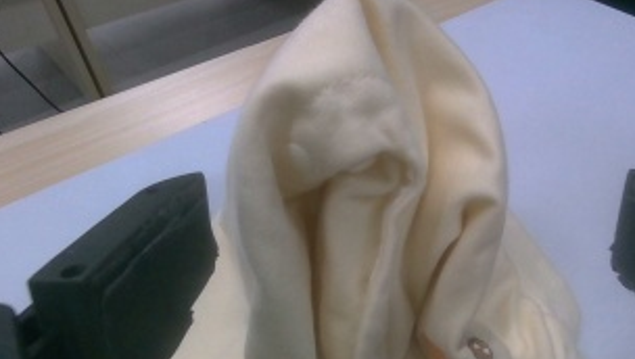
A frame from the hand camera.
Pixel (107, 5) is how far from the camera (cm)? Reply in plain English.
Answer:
About 128.9cm.
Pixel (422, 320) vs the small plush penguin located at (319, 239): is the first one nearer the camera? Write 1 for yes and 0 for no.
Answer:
I can't tell, because I don't see any small plush penguin.
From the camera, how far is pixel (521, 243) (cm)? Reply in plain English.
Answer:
That's 18.5cm.
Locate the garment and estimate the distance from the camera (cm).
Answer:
(374, 203), 11.6cm
